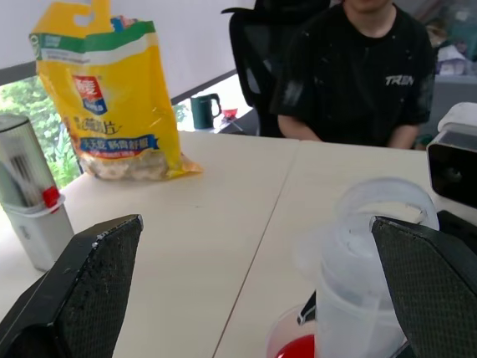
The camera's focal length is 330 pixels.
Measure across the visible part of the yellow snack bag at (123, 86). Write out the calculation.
True size: about 18.5 cm
Endpoints: (57, 109), (163, 74)
Size in the image = sqrt((163 - 57)^2 + (109 - 74)^2) = 112 px
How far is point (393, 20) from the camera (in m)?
0.853
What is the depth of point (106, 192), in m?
0.567
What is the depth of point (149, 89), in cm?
50.9
